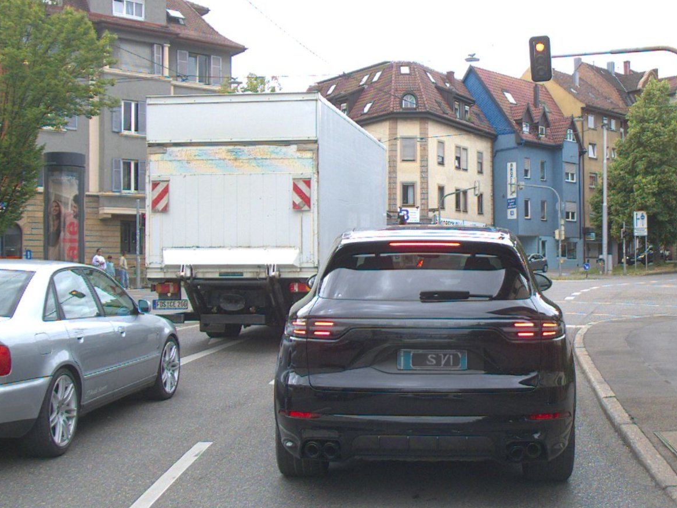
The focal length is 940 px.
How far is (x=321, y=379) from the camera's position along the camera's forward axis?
5.75 m

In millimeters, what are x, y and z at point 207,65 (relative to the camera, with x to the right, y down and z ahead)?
(-7999, -11023, 58403)

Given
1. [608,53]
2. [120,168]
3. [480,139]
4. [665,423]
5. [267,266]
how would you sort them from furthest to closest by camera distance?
[480,139]
[120,168]
[608,53]
[267,266]
[665,423]

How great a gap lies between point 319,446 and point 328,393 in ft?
1.00

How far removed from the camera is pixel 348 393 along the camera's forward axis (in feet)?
18.4

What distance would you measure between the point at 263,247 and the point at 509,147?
66382 millimetres

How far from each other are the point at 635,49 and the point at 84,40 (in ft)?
55.6

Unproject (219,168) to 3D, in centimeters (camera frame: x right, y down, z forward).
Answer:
(-167, -116, 1344)

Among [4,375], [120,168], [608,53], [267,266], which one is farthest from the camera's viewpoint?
[120,168]

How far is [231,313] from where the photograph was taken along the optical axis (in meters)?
13.9

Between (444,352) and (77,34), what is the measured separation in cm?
2603

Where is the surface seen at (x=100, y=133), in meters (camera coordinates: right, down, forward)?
(-13.42, -6.50, 54.17)

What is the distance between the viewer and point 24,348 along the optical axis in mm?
6502

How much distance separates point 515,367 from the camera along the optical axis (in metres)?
5.62

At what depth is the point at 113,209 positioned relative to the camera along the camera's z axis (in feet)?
176

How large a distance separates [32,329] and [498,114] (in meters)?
74.2

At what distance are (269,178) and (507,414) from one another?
8256 mm

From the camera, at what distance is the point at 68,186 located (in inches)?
1362

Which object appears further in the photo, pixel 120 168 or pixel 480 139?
pixel 480 139

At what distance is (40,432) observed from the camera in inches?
265

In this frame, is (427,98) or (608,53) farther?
(427,98)

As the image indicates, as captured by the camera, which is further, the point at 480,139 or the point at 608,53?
the point at 480,139

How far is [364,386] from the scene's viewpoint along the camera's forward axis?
18.4 ft
